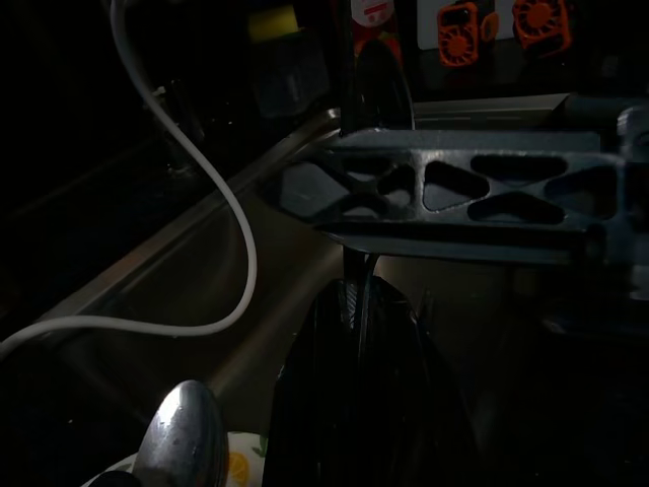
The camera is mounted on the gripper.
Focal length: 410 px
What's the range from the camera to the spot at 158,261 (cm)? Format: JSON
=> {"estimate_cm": 44.9}
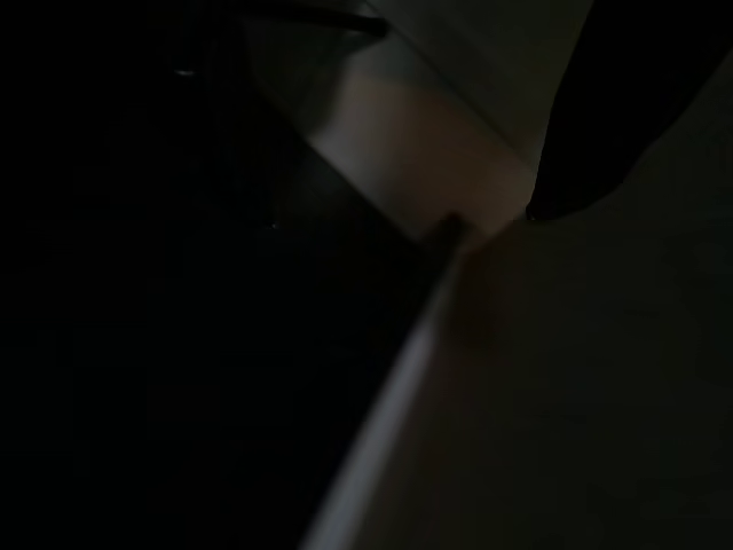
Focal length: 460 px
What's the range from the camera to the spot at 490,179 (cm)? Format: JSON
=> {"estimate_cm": 82.3}
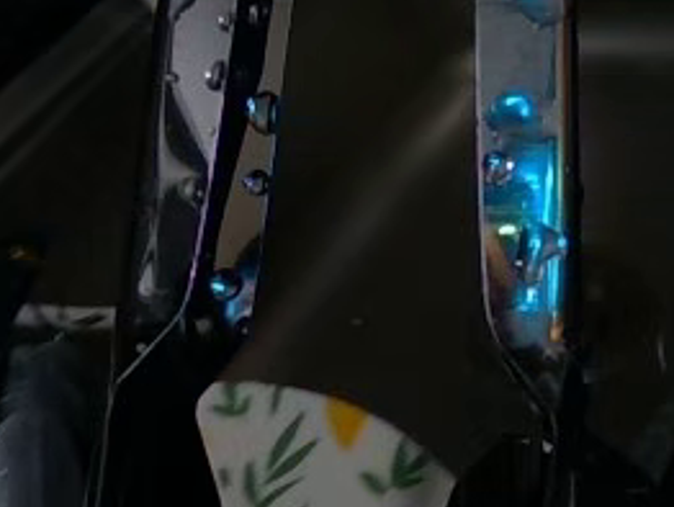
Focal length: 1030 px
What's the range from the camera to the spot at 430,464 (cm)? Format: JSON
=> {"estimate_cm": 21.1}
